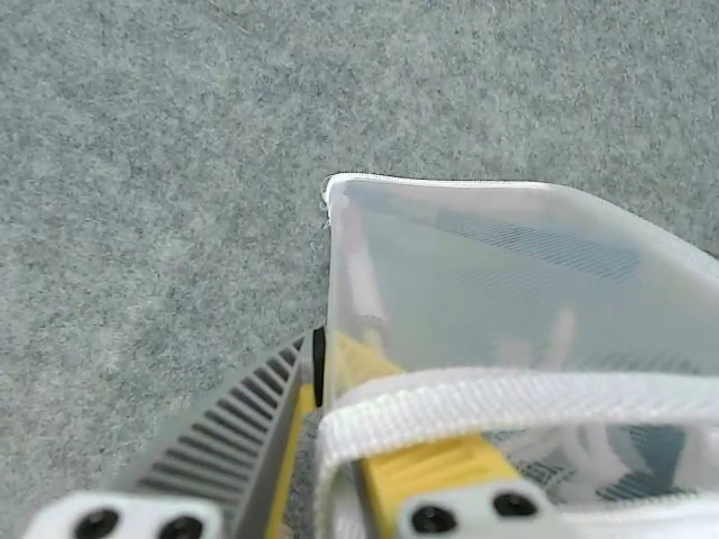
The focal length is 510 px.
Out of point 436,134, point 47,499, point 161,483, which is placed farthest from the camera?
point 436,134

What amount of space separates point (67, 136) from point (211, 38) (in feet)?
0.280

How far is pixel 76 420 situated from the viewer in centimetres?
24.1

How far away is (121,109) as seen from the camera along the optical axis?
0.817 feet

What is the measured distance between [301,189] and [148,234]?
79 millimetres

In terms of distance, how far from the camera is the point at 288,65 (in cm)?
26.8

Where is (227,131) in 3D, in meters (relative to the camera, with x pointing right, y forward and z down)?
(-0.066, 0.260, -0.071)

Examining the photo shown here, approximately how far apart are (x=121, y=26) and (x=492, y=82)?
19.9 cm

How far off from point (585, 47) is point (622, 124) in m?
0.052

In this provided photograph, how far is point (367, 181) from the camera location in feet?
0.883

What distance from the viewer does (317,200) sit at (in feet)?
0.884

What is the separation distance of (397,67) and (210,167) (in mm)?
116

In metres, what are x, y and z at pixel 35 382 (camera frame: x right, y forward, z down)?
(-0.150, 0.237, 0.052)

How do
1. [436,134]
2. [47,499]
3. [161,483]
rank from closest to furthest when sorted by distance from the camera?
[161,483] < [47,499] < [436,134]

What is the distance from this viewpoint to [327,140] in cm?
27.2

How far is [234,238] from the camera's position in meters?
0.259

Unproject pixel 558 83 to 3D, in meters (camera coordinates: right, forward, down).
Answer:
(0.120, 0.304, -0.112)

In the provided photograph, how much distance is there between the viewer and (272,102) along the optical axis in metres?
0.266

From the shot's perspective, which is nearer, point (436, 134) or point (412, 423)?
point (412, 423)

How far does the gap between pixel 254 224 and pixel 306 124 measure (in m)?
0.060

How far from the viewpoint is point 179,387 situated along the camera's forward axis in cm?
25.2

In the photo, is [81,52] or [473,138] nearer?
[81,52]

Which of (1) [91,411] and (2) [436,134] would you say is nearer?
(1) [91,411]
